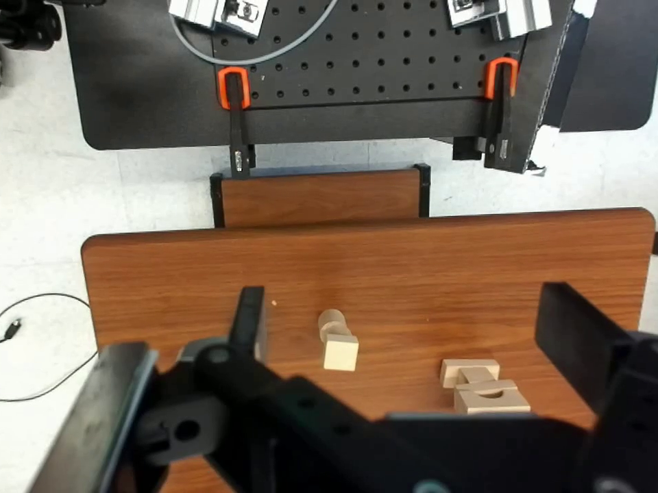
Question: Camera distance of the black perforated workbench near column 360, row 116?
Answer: The black perforated workbench near column 360, row 116 sits about 51.8 centimeters away.

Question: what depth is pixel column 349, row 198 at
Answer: Roughly 77.6 centimeters from the viewpoint.

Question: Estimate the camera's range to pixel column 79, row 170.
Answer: 116.0 centimeters, roughly.

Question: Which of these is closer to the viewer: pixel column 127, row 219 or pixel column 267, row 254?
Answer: Pixel column 267, row 254 sits closer.

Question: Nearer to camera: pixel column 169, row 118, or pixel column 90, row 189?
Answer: Should be pixel column 169, row 118.

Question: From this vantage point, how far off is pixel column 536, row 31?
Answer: About 49.3 centimeters from the camera.

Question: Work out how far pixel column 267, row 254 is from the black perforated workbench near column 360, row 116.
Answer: approx 17.1 centimeters

